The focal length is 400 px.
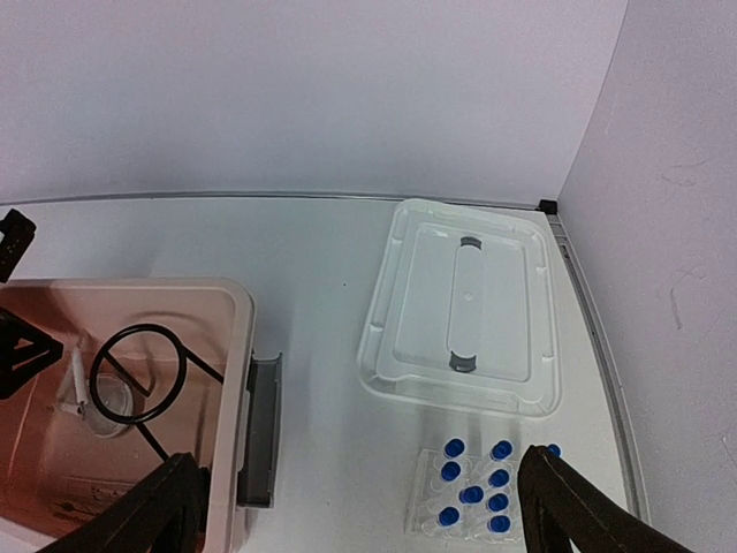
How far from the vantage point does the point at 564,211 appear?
0.572 meters

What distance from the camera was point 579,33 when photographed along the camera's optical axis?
386 millimetres

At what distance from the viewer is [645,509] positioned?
0.287 meters

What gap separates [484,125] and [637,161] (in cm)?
21.6

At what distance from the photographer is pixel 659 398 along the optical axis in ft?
1.061

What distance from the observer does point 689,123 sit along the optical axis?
0.284 m

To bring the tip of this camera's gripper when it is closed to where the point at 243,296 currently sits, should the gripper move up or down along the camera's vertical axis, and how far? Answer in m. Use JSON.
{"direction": "up", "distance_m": 0.038}

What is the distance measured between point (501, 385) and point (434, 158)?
33.5 cm

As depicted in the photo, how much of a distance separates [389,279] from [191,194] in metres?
0.358

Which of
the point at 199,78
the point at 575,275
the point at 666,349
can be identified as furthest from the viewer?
the point at 575,275

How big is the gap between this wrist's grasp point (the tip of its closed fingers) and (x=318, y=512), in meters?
0.261

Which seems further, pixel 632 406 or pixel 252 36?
pixel 252 36

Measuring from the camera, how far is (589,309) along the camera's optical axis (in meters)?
0.466

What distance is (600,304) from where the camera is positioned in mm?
460

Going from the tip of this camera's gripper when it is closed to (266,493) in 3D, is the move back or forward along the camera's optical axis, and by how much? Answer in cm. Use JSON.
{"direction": "forward", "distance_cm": 10.6}

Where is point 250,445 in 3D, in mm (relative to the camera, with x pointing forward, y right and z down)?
(214, -65, 99)

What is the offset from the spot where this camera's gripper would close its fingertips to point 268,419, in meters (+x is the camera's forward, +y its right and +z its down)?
(0.134, -0.055, 0.035)

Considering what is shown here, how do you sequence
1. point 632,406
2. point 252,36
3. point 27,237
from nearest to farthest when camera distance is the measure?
point 27,237 < point 632,406 < point 252,36

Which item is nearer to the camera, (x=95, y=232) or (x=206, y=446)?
(x=206, y=446)

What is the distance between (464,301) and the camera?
451mm

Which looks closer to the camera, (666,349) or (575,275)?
(666,349)

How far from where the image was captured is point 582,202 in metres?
0.517

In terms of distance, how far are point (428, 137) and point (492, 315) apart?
261mm

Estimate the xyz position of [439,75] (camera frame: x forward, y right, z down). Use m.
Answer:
(0.455, 0.101, -0.258)

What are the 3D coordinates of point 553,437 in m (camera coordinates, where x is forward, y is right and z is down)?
(0.345, 0.195, 0.161)

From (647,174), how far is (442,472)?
39.1 centimetres

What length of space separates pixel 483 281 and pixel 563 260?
13.6 cm
